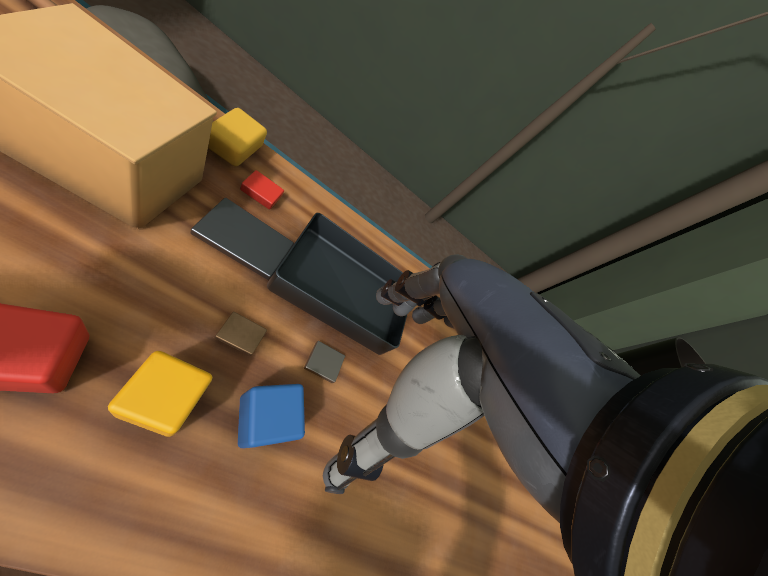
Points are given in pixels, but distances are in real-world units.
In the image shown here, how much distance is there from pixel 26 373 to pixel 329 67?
2.406m

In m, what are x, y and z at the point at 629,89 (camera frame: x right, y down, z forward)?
(1.437, -1.162, 1.723)

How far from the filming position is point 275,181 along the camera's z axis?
1.738ft

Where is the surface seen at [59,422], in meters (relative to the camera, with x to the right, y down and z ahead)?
(-0.296, 0.123, 0.269)

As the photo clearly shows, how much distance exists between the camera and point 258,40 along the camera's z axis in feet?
6.632

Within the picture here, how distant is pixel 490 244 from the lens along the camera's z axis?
2.783 m

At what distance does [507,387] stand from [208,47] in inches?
105.38

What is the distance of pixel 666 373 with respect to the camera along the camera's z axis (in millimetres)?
64

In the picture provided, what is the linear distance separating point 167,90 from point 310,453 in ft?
1.521

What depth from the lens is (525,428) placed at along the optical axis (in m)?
0.071

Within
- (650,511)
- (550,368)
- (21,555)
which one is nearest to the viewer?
(650,511)

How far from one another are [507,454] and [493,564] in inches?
22.25

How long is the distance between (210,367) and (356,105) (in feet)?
7.611

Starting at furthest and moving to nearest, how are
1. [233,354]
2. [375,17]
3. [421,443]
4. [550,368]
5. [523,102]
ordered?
[523,102] → [375,17] → [233,354] → [421,443] → [550,368]

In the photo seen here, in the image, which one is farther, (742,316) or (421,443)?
(742,316)

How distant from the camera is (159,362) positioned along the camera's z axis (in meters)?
0.280

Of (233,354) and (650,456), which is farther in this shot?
(233,354)

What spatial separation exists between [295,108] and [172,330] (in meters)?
2.288

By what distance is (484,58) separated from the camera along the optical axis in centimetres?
178.6

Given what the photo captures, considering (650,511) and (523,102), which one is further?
(523,102)

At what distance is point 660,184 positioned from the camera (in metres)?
2.047

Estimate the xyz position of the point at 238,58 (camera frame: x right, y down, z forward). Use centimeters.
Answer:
(-99.8, -157.4, 201.8)

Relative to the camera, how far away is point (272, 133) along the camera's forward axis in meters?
1.907
